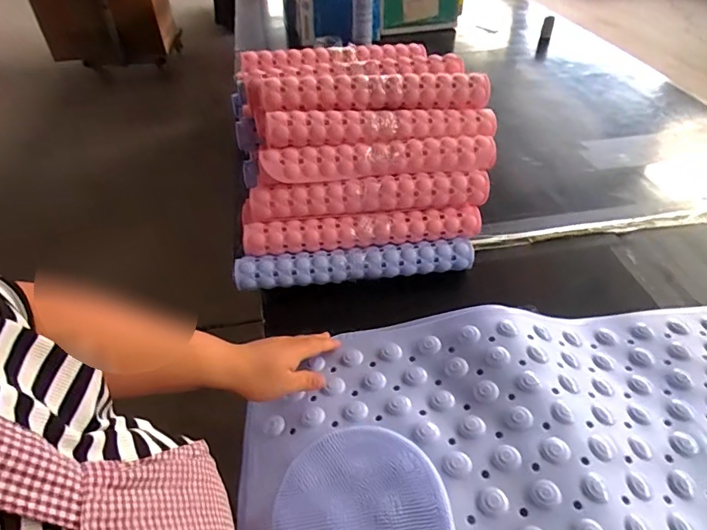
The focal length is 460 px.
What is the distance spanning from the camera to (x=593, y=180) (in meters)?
0.977

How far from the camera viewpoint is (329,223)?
727 millimetres

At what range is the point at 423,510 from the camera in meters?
0.441

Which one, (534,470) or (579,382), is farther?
(579,382)

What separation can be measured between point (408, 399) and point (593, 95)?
114.4 centimetres

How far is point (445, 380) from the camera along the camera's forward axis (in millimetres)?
549

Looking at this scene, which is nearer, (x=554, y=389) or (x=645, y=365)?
(x=554, y=389)

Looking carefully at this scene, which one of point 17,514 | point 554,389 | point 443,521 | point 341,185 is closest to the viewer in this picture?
point 17,514

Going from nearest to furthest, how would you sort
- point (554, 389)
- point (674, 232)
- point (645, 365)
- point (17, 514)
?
point (17, 514) → point (554, 389) → point (645, 365) → point (674, 232)

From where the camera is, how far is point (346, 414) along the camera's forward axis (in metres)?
0.530

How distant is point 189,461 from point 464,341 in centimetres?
37.1

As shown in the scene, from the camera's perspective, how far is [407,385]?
55.2 centimetres

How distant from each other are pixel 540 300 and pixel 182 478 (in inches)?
24.38

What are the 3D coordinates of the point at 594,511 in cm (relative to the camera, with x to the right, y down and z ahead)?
(22.4, 22.9, 43.2)

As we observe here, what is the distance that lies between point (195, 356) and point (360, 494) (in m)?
0.225

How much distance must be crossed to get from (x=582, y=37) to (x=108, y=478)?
1.932 metres

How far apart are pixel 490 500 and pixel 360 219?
1.402ft

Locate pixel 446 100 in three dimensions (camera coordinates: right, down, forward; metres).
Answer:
(0.151, -0.269, 0.757)

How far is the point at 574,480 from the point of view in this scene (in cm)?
44.9

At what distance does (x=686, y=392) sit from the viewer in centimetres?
54.5

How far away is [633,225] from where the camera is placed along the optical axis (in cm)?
84.3

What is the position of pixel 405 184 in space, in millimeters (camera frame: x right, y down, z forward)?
(80, -125, 719)
